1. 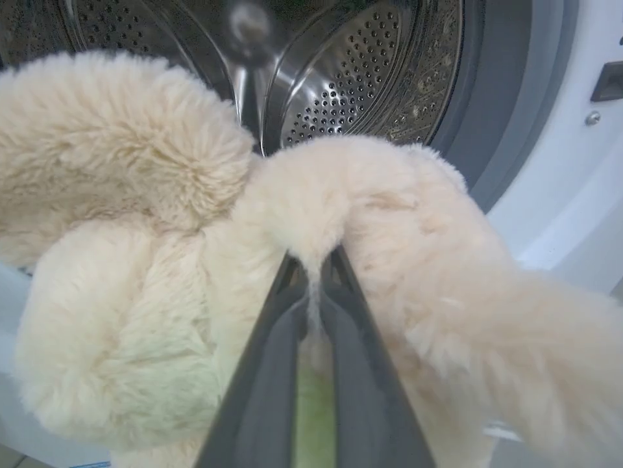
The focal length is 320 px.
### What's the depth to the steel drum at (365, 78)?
0.50 m

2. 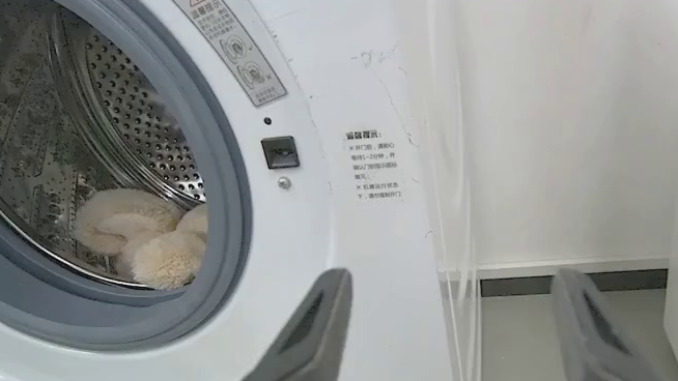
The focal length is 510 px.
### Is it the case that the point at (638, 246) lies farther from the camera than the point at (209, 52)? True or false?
true

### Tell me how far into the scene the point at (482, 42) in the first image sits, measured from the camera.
0.19 m

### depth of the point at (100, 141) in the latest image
0.73 m

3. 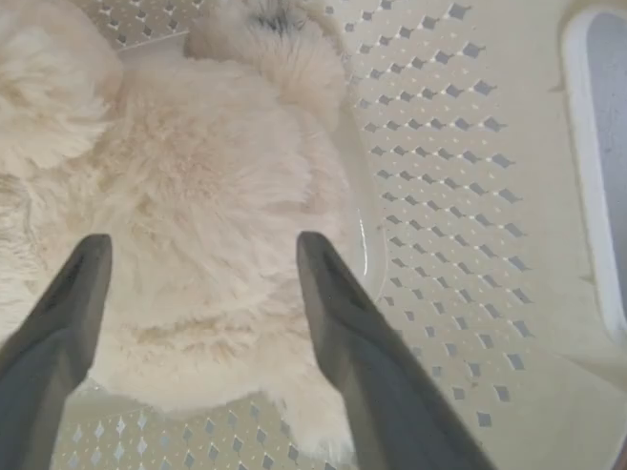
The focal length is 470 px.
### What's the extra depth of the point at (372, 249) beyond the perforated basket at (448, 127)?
0.08 m

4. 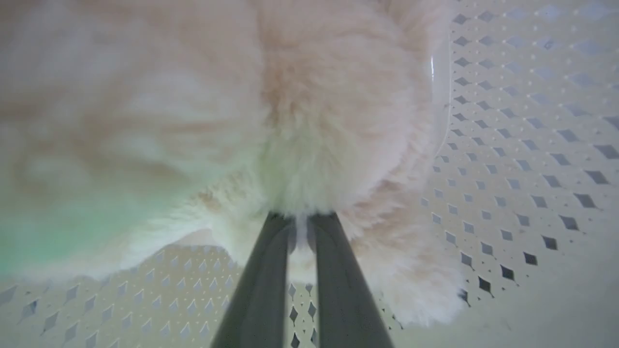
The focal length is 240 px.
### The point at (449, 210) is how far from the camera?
0.16 m

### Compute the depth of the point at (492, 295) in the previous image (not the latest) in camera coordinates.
0.21 m

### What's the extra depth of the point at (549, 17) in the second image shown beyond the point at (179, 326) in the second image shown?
0.28 m

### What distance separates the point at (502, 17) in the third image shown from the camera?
0.15 m

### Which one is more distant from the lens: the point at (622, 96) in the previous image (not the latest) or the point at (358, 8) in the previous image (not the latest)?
the point at (622, 96) in the previous image (not the latest)

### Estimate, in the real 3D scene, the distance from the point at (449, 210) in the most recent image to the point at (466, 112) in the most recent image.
0.07 m

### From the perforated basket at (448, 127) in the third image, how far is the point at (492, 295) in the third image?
0.07 m

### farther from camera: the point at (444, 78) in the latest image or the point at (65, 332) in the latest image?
the point at (444, 78) in the latest image

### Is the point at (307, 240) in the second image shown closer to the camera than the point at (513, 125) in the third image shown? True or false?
false

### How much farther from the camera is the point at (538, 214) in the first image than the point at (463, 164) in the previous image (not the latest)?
0.03 m

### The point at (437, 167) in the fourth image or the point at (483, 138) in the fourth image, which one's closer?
the point at (483, 138) in the fourth image

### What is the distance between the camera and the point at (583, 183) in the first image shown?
0.22 m

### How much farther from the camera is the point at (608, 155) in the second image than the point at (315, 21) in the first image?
0.34 m

